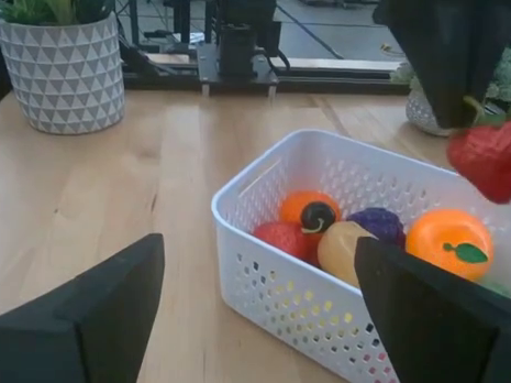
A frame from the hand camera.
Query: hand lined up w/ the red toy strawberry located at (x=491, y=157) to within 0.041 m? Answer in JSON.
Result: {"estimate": false}
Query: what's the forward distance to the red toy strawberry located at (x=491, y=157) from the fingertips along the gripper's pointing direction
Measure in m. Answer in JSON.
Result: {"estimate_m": 0.050}
